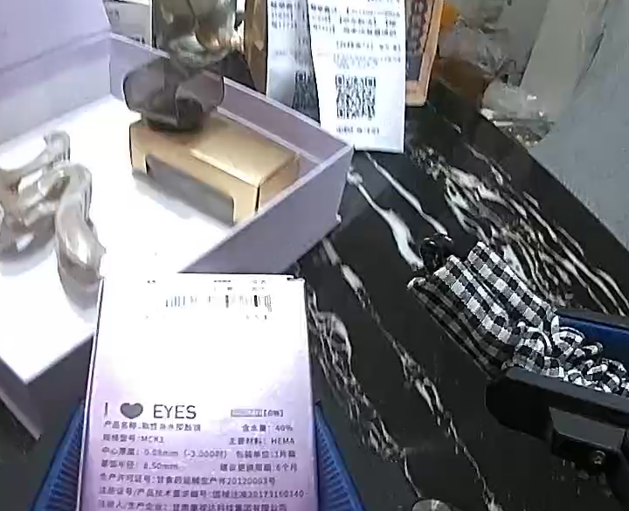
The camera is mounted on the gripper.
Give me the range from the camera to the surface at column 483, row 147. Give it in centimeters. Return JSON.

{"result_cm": 45.9}

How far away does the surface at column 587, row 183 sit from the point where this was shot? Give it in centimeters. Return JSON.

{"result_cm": 84.2}

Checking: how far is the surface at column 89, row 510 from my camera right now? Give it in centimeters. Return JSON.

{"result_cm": 9.1}

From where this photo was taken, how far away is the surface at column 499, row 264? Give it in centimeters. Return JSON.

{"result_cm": 15.4}

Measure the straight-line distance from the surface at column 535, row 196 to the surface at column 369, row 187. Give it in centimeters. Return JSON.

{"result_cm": 15.4}

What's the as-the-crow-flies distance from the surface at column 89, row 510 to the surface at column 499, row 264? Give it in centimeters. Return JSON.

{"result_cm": 12.7}

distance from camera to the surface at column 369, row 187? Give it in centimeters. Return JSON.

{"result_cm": 37.9}

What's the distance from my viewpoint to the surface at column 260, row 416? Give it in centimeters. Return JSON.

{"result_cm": 11.1}

